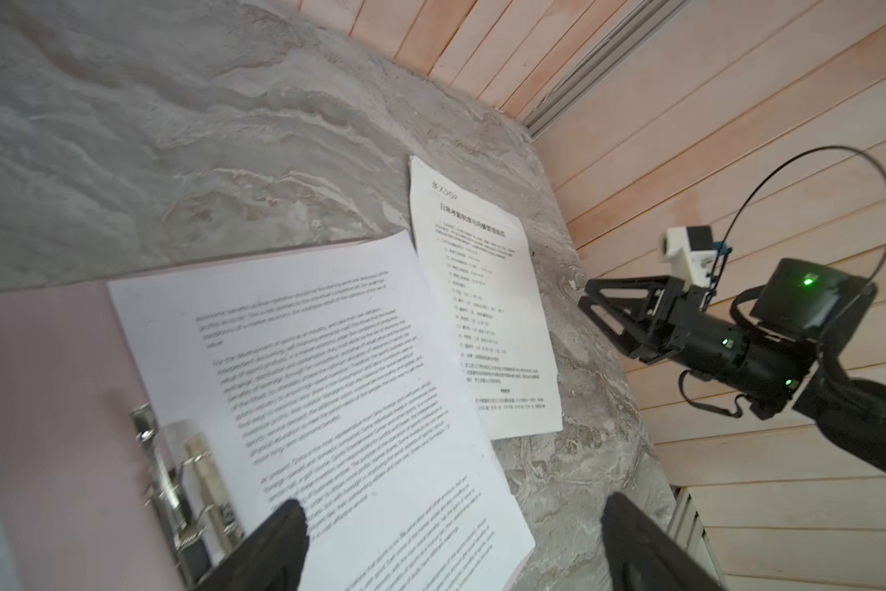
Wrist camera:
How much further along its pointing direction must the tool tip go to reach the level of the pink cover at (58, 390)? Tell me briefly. About 7.4 cm, forward only.
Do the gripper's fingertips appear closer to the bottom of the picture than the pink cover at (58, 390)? Yes.
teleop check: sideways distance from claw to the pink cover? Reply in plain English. 18.8 cm to the left to line up with the pink cover.
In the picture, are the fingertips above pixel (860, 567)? Yes.
